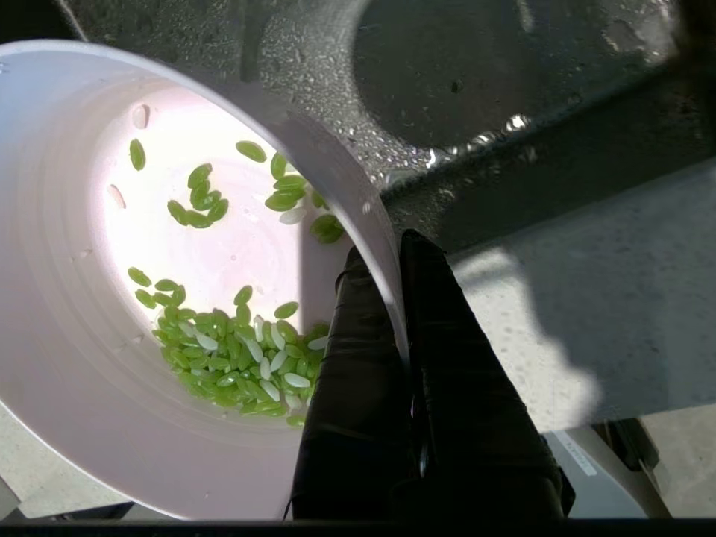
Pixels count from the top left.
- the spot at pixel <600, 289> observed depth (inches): 7.6
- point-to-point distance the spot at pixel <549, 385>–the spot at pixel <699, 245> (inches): 3.3
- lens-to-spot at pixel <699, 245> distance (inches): 6.9
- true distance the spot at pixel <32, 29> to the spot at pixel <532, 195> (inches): 19.1
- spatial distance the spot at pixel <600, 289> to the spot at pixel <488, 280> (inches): 1.7
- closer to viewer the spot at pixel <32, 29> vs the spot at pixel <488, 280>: spot at pixel <488, 280>
